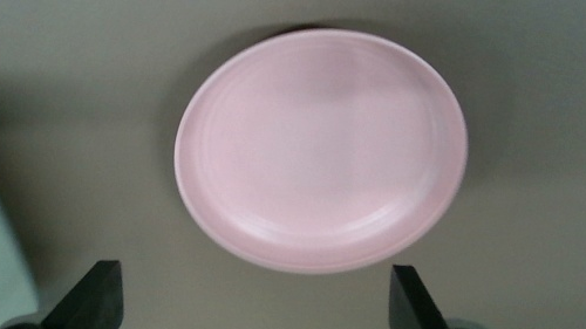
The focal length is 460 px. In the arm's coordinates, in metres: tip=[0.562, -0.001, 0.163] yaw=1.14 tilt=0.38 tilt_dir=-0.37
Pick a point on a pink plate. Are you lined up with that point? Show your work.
Pink plate: pixel (321, 149)
Going straight down, the gripper lands at: (263, 104)
Offset right in the image: about 0.040 m
Offset up in the image: about -0.038 m
Image right, in the arm's axes = (cos(yaw), sin(yaw)) = (cos(1.14), sin(1.14)) = (0.418, 0.909)
Image up, in the arm's axes = (-sin(yaw), cos(yaw)) = (-0.909, 0.418)
Move = offset right * image right + offset up * image up = 0.040 * (0.418, 0.909) + (-0.038) * (-0.909, 0.418) = (0.051, 0.020) m
Goal = tip + move = (0.562, -0.001) + (0.051, 0.020) = (0.613, 0.019) m
Length of the move = sqrt(0.051^2 + 0.020^2) = 0.055 m
Lined up (within 0.02 m)? 0.055 >= 0.02, so no
